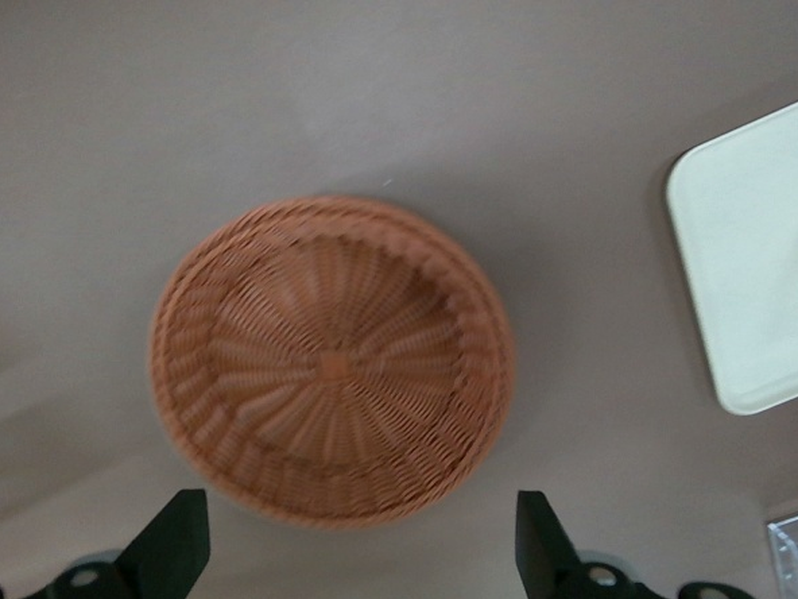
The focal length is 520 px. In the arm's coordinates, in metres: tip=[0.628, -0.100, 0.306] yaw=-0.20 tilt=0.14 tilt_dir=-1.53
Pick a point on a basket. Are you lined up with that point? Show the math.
Basket: at (330, 363)
Going straight down, the gripper lands at: (376, 289)
Error right in the image ≈ -0.042 m
Error up in the image ≈ -0.068 m
Image right, in the arm's axes = (cos(yaw), sin(yaw)) = (cos(-0.20), sin(-0.20)) = (0.980, -0.199)
Image up, in the arm's axes = (-sin(yaw), cos(yaw)) = (0.199, 0.980)
Move = error right * image right + error up * image up = -0.042 * (0.980, -0.199) + (-0.068) * (0.199, 0.980) = (-0.055, -0.058) m
Target = tip + move = (0.628, -0.100) + (-0.055, -0.058) = (0.573, -0.158) m
Distance to move = sqrt((-0.055)^2 + (-0.058)^2) = 0.080 m
Lined up (within 0.02 m)? 0.080 >= 0.02, so no
